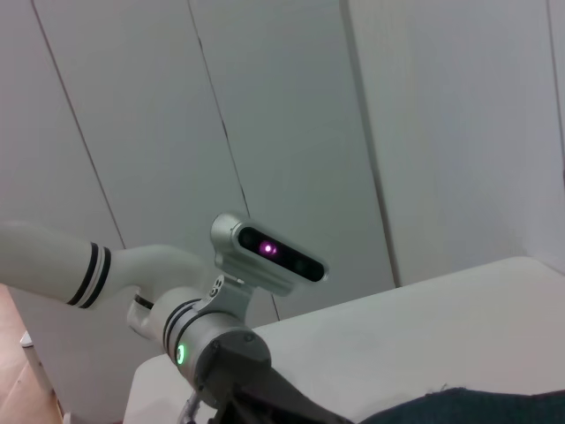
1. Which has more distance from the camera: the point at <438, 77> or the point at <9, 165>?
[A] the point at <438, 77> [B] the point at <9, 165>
[B]
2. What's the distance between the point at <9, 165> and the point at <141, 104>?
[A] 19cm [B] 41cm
[B]
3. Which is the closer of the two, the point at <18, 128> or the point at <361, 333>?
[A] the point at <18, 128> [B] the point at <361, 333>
[B]
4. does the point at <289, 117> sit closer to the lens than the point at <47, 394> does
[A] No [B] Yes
[B]
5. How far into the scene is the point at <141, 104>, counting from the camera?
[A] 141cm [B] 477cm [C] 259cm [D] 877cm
[A]
